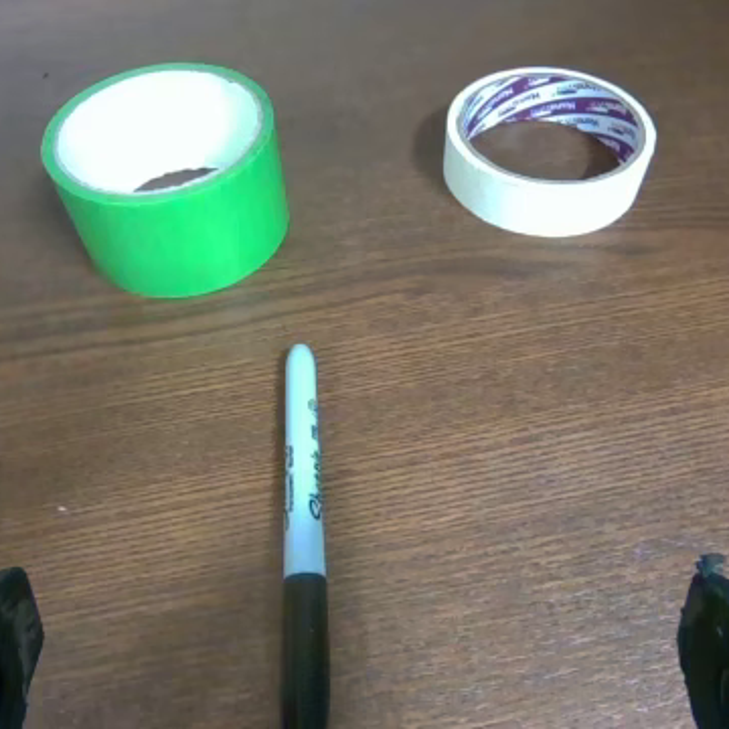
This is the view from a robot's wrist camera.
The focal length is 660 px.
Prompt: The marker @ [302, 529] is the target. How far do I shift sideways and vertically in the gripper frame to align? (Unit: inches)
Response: 0.7 to the left / 2.2 down

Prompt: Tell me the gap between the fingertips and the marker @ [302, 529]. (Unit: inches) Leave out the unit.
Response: 4.1

